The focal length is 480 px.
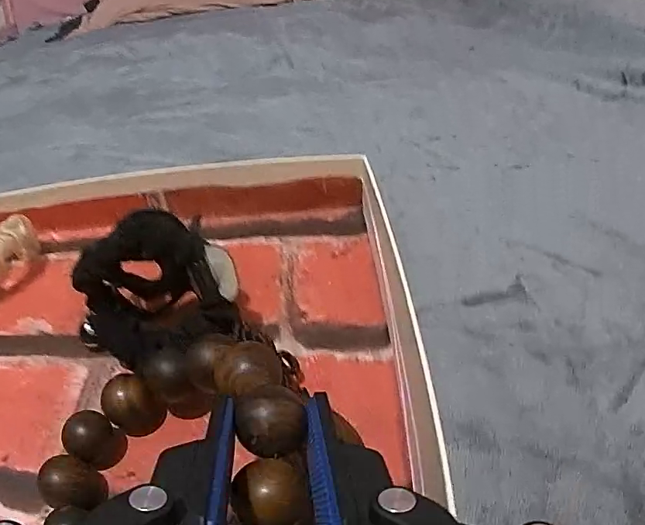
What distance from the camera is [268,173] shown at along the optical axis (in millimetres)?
258

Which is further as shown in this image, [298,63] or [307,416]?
[298,63]

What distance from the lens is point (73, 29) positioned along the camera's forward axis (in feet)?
3.712

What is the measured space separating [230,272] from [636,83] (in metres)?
0.538

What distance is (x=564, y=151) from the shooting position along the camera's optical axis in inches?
13.49

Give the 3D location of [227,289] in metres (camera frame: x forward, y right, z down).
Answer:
(0.178, -0.036, 0.010)

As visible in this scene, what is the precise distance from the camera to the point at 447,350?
0.190m

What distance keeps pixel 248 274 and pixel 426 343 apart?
0.090 meters

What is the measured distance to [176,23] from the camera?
3.045ft

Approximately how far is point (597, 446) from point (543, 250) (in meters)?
0.121

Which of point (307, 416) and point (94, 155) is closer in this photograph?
point (307, 416)

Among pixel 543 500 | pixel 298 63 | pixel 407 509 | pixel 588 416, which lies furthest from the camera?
pixel 298 63

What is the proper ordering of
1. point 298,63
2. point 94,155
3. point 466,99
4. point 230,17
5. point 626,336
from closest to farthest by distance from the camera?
point 626,336
point 94,155
point 466,99
point 298,63
point 230,17

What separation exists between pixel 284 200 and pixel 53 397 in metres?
0.158

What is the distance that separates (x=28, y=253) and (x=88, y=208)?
47 mm

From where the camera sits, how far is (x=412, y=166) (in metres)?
0.321

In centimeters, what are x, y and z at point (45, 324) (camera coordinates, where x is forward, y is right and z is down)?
(20.2, -13.3, 2.9)

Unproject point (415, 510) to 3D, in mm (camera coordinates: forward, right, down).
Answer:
(73, 17, 42)

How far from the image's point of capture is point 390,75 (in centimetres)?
50.3

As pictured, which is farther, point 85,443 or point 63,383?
point 63,383

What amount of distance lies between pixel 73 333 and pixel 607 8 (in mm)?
752

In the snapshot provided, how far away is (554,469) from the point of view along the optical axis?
0.467 ft

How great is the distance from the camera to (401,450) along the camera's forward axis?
15.0 centimetres
